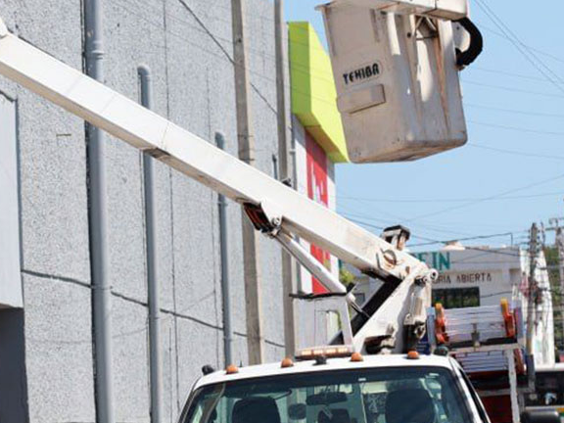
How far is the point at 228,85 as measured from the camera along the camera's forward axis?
43.0 m

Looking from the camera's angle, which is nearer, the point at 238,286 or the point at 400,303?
the point at 400,303

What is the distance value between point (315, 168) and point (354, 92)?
38689 millimetres

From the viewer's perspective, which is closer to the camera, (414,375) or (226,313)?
(414,375)

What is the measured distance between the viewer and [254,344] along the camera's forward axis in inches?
1085

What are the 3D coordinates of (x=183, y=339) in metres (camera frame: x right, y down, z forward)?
(-1.80, 2.34, 36.35)

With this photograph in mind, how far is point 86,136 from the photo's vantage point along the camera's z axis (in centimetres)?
2778

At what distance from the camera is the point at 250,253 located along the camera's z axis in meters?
28.6

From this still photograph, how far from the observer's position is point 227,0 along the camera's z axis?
1733 inches

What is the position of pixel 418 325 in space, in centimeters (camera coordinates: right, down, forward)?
(118, 98, 1707)

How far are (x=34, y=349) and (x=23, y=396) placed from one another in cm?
83

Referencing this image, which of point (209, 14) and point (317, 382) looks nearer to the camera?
point (317, 382)

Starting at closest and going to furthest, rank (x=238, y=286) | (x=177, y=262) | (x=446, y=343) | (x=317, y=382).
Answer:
(x=317, y=382)
(x=446, y=343)
(x=177, y=262)
(x=238, y=286)

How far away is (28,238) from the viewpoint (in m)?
24.5

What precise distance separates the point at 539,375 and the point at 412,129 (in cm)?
2742

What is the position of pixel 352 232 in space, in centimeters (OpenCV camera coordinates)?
(59, 18, 1668)

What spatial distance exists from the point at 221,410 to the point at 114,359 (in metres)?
17.1

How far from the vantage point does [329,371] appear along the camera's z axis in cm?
1259

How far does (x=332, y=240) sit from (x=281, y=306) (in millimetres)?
33057

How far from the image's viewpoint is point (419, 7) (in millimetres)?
16299

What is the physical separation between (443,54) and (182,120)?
65.7ft

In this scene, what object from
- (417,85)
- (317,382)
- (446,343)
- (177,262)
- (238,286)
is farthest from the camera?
(238,286)

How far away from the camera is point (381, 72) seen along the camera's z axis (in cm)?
1641
